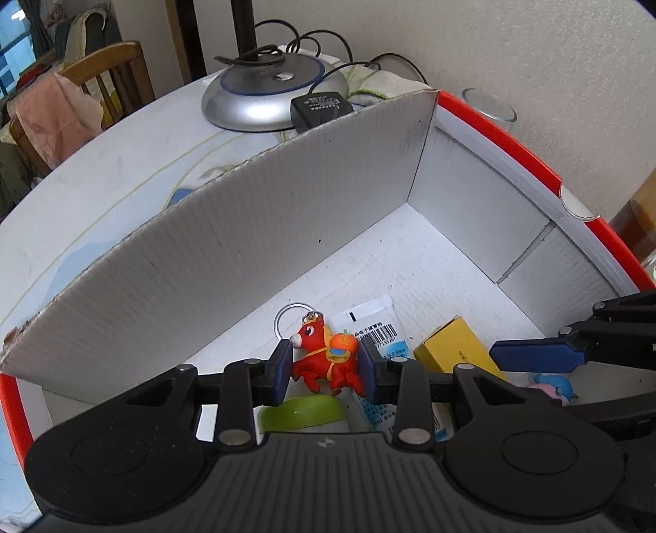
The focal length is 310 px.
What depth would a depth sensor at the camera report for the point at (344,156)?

Around 6.0 inches.

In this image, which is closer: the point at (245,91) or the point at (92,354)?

The point at (92,354).

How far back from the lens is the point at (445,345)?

Around 6.2 inches.

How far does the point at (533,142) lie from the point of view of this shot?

Around 13.1 inches.

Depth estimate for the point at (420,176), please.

Around 8.5 inches.

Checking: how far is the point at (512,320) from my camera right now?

Around 7.8 inches.

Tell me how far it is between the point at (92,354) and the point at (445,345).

Around 7.2 inches.

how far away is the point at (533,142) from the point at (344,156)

Around 14.2 inches.

